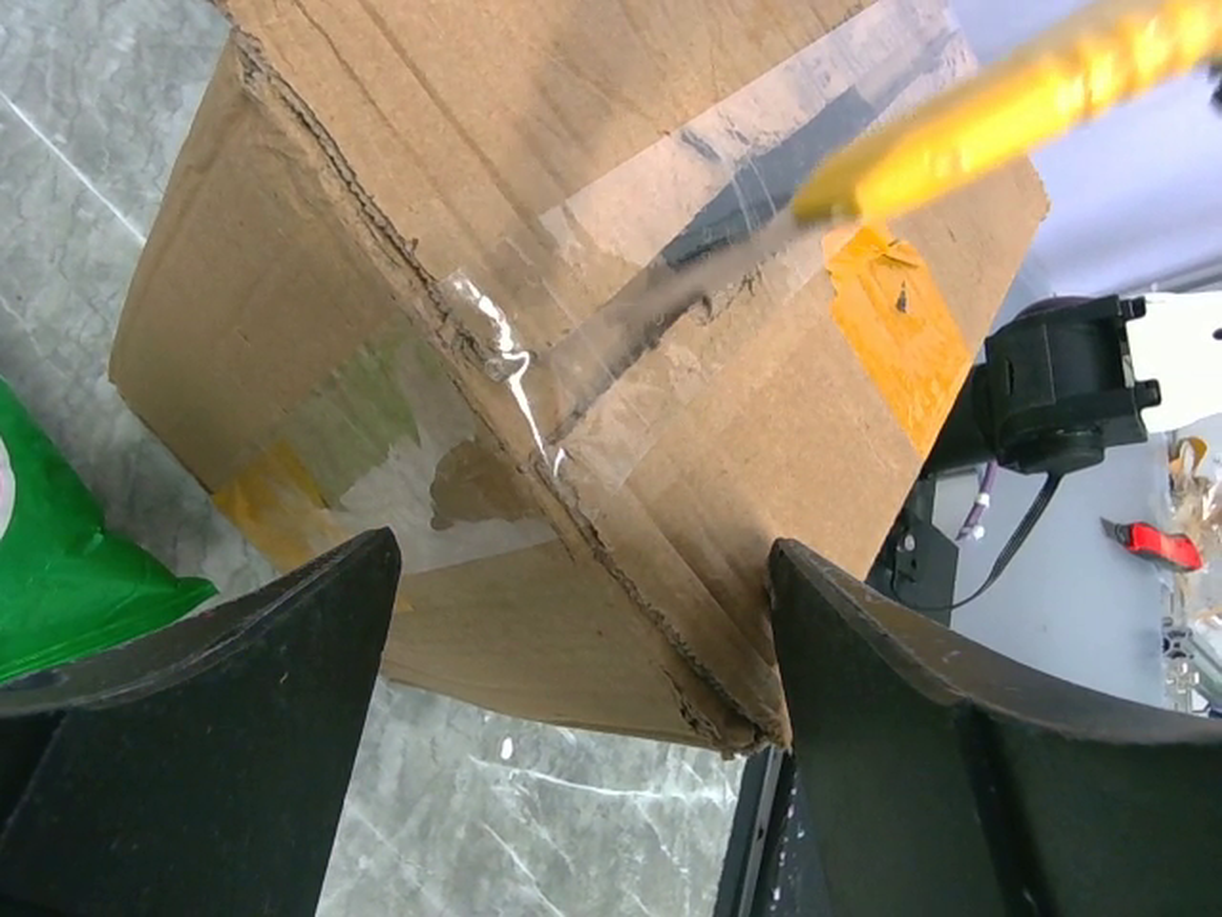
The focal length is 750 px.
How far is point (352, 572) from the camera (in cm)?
12.5
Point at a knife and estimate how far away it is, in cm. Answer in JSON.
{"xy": [993, 106], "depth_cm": 7.5}
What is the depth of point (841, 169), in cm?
8.4
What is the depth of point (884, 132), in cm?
8.4
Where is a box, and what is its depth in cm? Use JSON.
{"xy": [573, 249], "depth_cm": 13.1}
